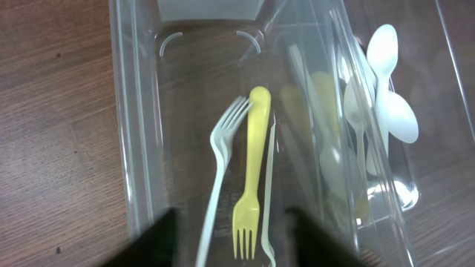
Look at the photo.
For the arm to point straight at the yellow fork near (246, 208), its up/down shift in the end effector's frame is 4 inches down.
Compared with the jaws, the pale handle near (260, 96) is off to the right.
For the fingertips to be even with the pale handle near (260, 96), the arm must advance 6 inches.
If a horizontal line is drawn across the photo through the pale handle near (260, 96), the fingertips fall below it.
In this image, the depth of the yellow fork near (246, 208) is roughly 9 inches.
